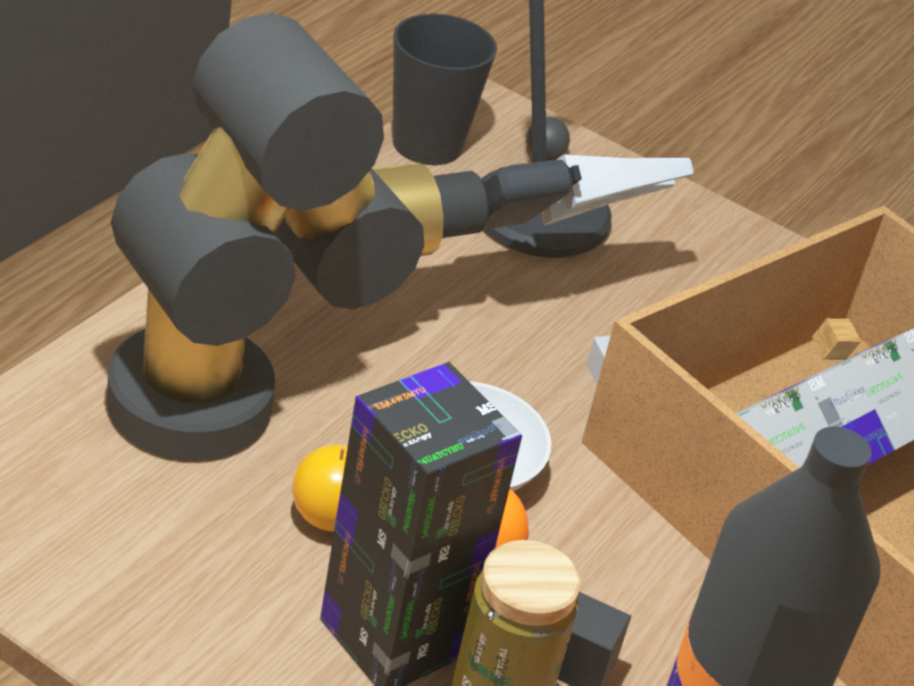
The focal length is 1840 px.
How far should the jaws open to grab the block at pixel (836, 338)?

32 millimetres

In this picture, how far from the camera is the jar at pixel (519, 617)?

1085 millimetres

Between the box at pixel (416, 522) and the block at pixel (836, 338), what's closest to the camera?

The box

